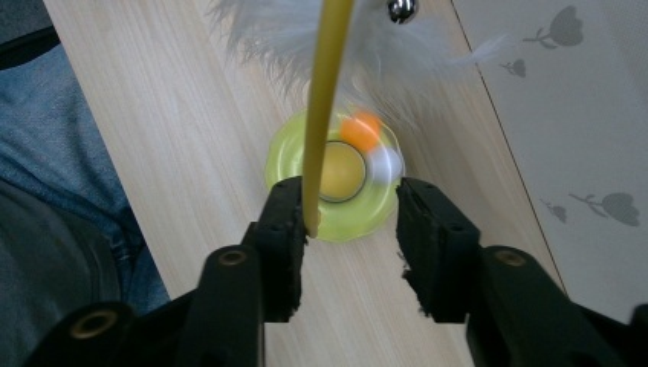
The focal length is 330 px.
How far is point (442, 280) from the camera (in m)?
0.076
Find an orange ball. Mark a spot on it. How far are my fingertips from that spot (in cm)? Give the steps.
Where the fingertips would meet: pixel (349, 202), depth ≈ 11.2 cm
Orange ball: pixel (361, 126), depth ≈ 19.6 cm
Forward = object depth - fingertip depth = 19.6 - 11.2 = 8.4 cm
Right of the fingertips ≈ 1.4 cm
Down from the fingertips ≈ -4.0 cm
Total distance = sqrt(forward^2 + right^2 + down^2) = sqrt(8.4^2 + 1.4^2 + (-4.0)^2) = 9.4 cm
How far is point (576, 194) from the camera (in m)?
0.195
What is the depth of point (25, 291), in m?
0.220
